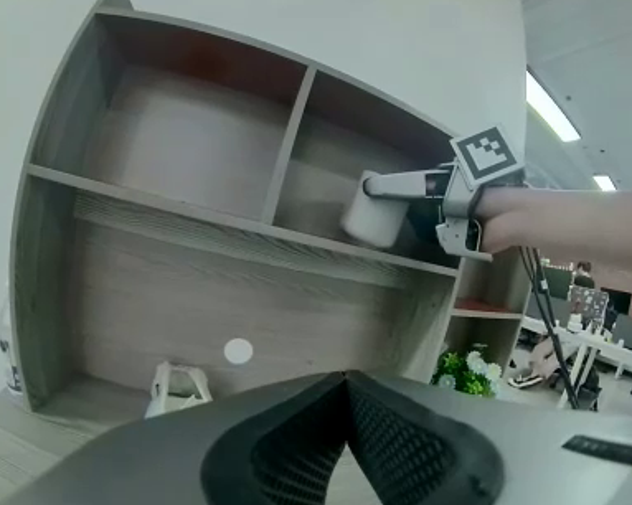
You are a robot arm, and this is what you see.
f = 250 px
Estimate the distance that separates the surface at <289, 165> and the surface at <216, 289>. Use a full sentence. From the surface at <289, 165> to the surface at <216, 289> it is 9.5 inches.
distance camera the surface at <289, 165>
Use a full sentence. The surface at <289, 165> has a depth from the camera of 16.2 inches.
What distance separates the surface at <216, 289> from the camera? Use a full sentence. The distance from the camera to the surface at <216, 289> comes out to 16.1 inches.
